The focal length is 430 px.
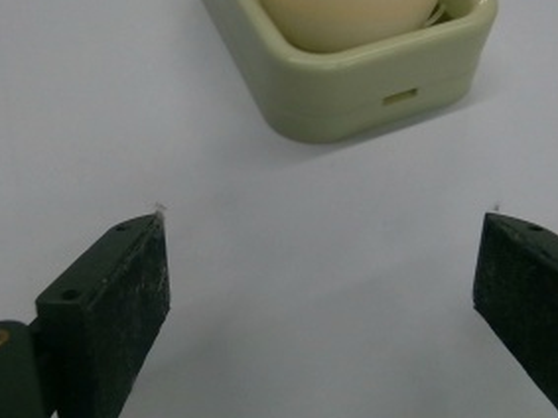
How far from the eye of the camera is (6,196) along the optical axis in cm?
14.5

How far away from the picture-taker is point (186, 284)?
0.415 ft

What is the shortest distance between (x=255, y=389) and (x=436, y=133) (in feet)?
0.353

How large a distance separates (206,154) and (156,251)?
0.227 feet

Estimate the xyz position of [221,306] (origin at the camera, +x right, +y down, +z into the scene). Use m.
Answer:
(-0.016, 0.028, 0.123)

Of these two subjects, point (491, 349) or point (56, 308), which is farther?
point (491, 349)

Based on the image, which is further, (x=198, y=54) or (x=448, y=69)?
(x=198, y=54)

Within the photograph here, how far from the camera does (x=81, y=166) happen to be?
151 mm

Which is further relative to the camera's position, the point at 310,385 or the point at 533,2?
the point at 533,2

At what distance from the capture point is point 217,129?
0.159m

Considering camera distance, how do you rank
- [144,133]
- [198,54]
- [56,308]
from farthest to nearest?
[198,54] > [144,133] > [56,308]

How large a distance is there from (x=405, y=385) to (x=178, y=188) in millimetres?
92

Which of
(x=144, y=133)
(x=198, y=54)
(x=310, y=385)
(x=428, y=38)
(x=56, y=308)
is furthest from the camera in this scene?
(x=198, y=54)

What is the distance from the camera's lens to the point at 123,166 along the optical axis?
5.93 inches

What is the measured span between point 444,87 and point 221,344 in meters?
0.117

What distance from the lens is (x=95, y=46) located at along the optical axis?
186mm

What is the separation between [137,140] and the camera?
0.157 metres

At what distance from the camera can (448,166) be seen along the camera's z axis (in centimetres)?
14.7

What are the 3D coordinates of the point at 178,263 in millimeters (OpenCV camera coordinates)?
(-31, 17, 131)

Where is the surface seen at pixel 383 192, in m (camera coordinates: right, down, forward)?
(0.035, -0.006, 0.142)

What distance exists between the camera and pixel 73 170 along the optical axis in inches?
5.90

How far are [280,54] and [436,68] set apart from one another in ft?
0.178

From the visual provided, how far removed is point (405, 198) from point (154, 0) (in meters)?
0.151
